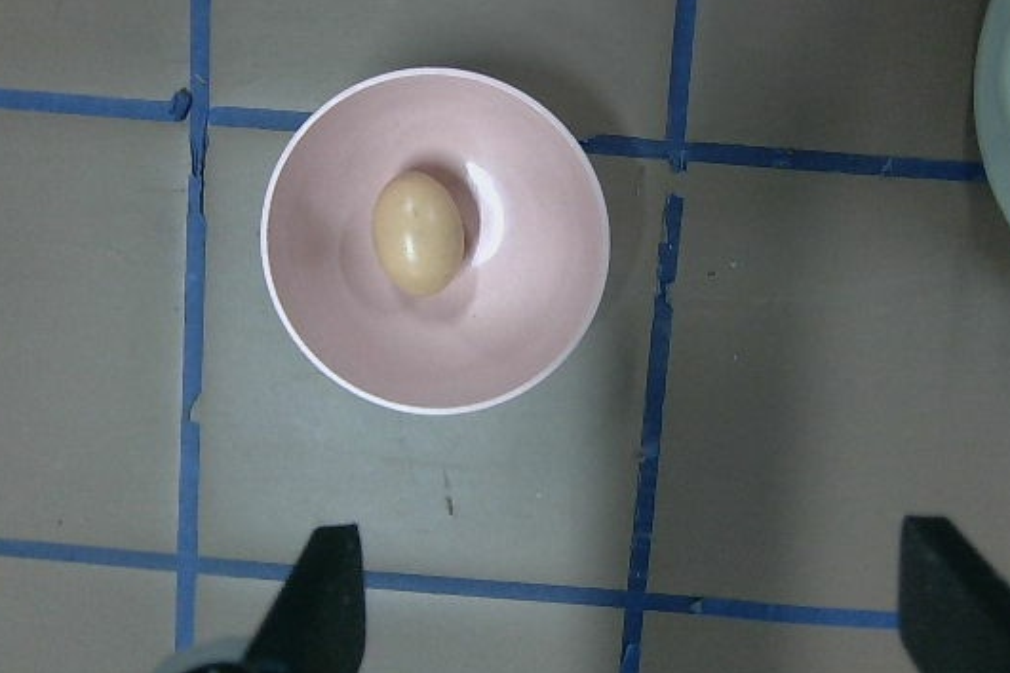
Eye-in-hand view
Jaw opening for the egg at column 419, row 221? A rough figure will do.
Answer:
0.04 metres.
Tell me the width of the pink bowl at column 465, row 348 in the real world. A rough figure will do.
Answer:
0.15 metres.
